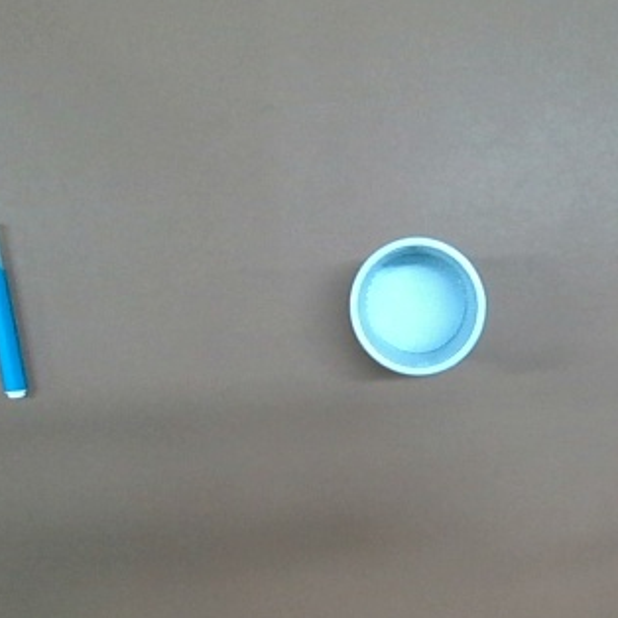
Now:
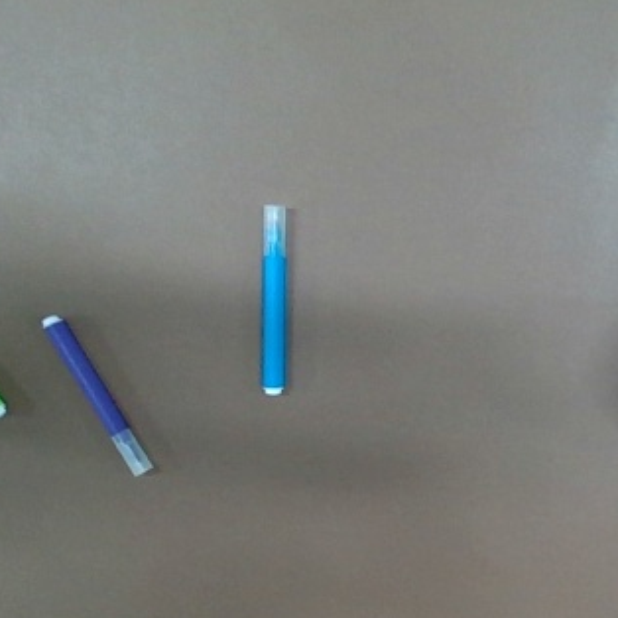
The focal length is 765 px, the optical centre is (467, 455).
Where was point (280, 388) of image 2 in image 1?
[23, 391]
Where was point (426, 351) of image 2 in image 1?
[151, 336]
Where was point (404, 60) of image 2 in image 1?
[78, 77]
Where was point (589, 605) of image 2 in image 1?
[348, 545]
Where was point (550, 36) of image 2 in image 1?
[203, 42]
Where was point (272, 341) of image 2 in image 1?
[4, 347]
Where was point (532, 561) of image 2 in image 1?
[288, 514]
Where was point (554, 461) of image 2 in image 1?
[287, 418]
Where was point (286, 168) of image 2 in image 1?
out of view
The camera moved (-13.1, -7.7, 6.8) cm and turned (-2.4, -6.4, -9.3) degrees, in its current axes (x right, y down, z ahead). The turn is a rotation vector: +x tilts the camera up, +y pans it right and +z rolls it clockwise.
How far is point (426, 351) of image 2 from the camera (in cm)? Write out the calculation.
Match in image 1: (151, 336)
Lens distortion: small
Without the rotation = (151, 336) rotated by (2.4, 6.4, 9.3) degrees = (269, 267)
Disparity in x = 269 − 426 = -157 px
Pixels from centre = 269 − 467 = -198 px
Depth = (focal length × move right − pixels from centre × move ahead) ÷ disparity = (765 × (-13.1) − (-198) × 6.8) ÷ (-157) = (-10021.5 − (-1346.4)) ÷ (-157) = -8675.1 ÷ (-157) = 55.3 cm
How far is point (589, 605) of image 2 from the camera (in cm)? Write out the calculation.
Match in image 1: (348, 545)
Lens distortion: small
Without the rotation = (348, 545) rotated by (2.4, 6.4, 9.3) degrees = (424, 499)
Disparity in x = 424 − 589 = -165 px
Pixels from centre = 424 − 467 = -43 px
Depth = (focal length × move right − pixels from centre × move ahead) ÷ disparity = (765 × (-13.1) − (-43) × 6.8) ÷ (-165) = (-10021.5 − (-292.4)) ÷ (-165) = -9729.1 ÷ (-165) = 59.0 cm
